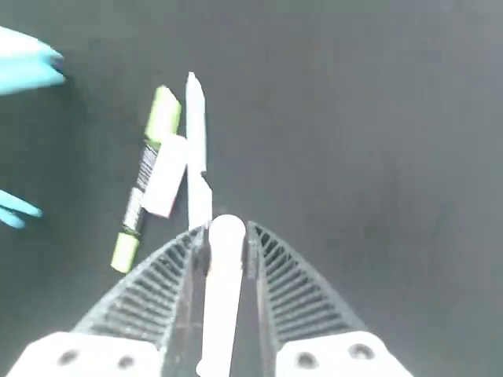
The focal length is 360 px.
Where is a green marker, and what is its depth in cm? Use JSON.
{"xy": [165, 111], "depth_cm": 27.9}
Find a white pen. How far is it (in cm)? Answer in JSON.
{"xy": [200, 195], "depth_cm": 28.6}
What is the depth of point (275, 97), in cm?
30.7
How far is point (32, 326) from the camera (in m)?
0.253
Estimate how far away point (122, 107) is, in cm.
28.2
